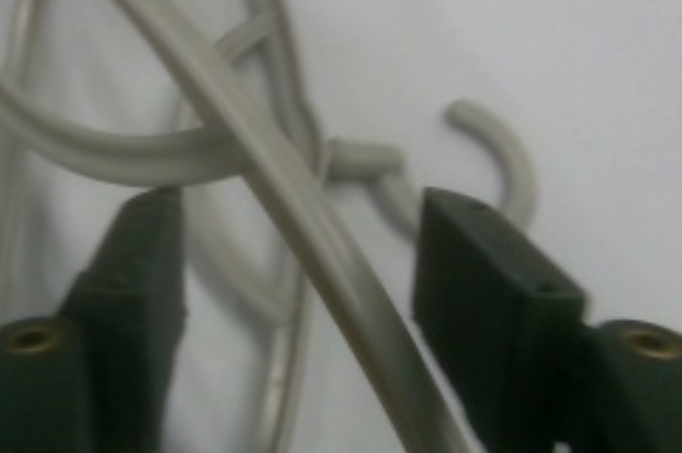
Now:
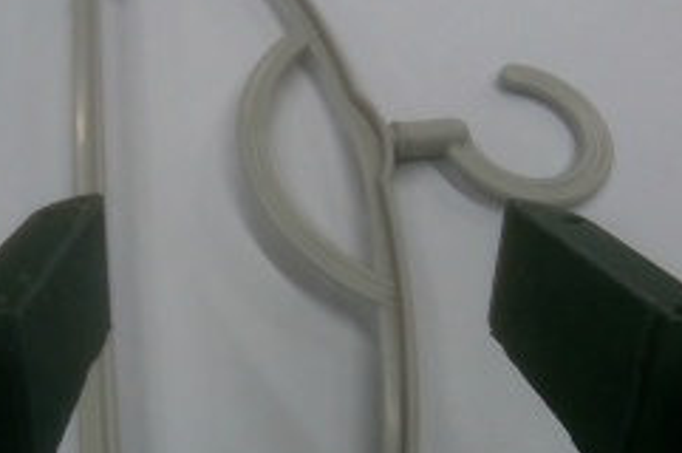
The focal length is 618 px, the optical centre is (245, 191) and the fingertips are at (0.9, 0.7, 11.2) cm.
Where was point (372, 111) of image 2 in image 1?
[315, 121]
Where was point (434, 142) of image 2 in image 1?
[369, 166]
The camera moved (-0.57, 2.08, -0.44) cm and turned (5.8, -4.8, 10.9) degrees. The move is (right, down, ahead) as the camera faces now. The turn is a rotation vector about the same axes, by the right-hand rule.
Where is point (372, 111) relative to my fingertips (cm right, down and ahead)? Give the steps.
In image 1: (315, 121)
Lens distortion: small
With the camera's turn undone = (315, 121) rotated by (-5.8, 4.8, -10.9) degrees = (358, 166)
Parallax in y = 166 - 111 = 55 px
Pixels from centre = 166 - 191 = -25 px
Depth = (focal length * move down - pixels from centre * move ahead) / parallax = (618 * 2.08 - (-25) * (-0.44)) / 55 = (1285.44 - 11) / 55 = 1274.44 / 55 = 23.2 cm
Right of the camera = (x - centre x) * depth / focal length = (372 - 245) * 23.2 / 618 = 4.8 cm
Down from the camera = (y - centre y) * depth / focal length = (111 - 191) * 23.2 / 618 = -3.0 cm
Offset = (right, down, depth) - fingertips = (4.8, -3.0, 23.2) - (0.9, 0.7, 11.2) = (3.9, -3.7, 12.0) cm
Would the fingertips close on that exact spot? no
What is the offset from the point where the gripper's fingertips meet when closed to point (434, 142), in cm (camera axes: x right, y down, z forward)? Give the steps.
In image 1: (369, 166)
Lens distortion: small
With the camera's turn undone = (369, 166) rotated by (-5.8, 4.8, -10.9) degrees = (422, 200)
Parallax in y = 200 - 142 = 58 px
Pixels from centre = 200 - 191 = 9 px
Depth = (focal length * move down - pixels from centre * move ahead) / parallax = (618 * 2.08 - 9 * (-0.44)) / 58 = (1285.44 - (-3.96)) / 58 = 1289.4 / 58 = 22.2 cm
Right of the camera = (x - centre x) * depth / focal length = (434 - 245) * 22.2 / 618 = 6.8 cm
Down from the camera = (y - centre y) * depth / focal length = (142 - 191) * 22.2 / 618 = -1.8 cm
Offset = (right, down, depth) - fingertips = (6.8, -1.8, 22.2) - (0.9, 0.7, 11.2) = (5.9, -2.5, 11.0) cm
Would the fingertips close on that exact spot? no
